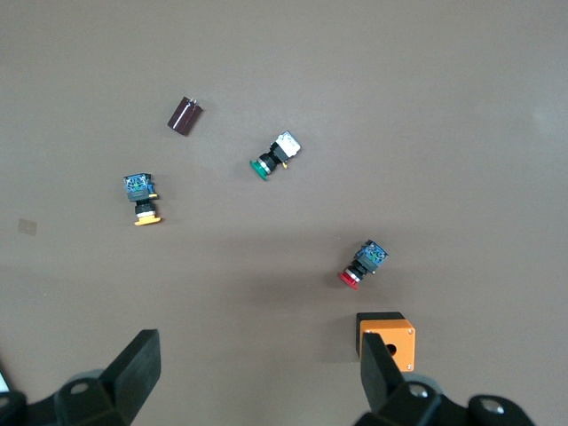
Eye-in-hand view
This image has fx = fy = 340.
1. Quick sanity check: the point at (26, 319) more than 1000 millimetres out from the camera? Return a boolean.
false
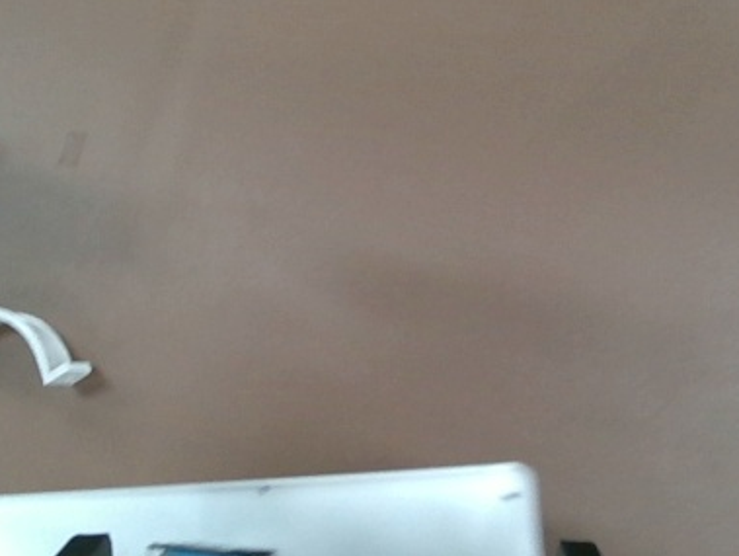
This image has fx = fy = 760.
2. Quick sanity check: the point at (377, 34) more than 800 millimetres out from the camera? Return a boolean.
false
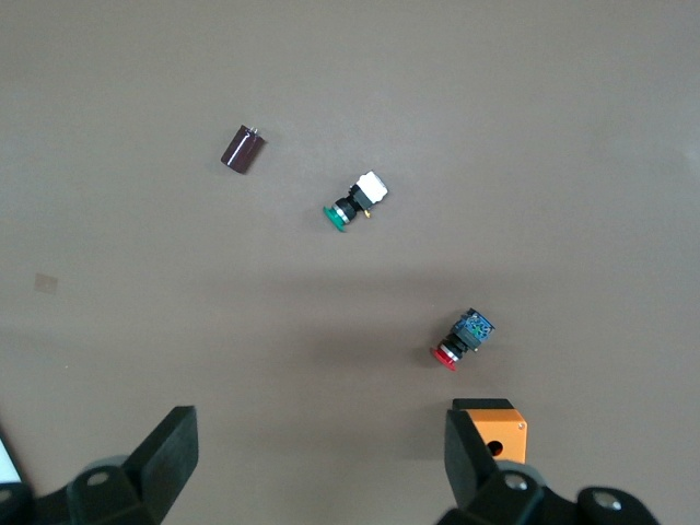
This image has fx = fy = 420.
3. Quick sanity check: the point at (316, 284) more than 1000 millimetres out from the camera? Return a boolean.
false
